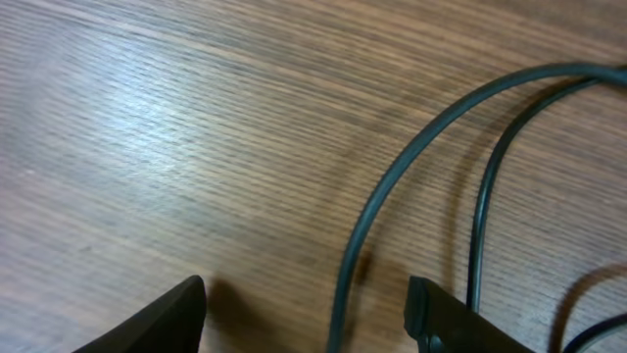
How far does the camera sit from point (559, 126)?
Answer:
I'd estimate 4.1 in.
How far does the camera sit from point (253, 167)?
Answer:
I'd estimate 4.1 in.
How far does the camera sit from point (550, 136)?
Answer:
I'd estimate 4.1 in.
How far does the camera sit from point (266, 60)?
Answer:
I'd estimate 4.2 in.
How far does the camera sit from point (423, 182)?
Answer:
I'd estimate 4.1 in.
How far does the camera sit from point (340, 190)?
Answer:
I'd estimate 4.1 in.
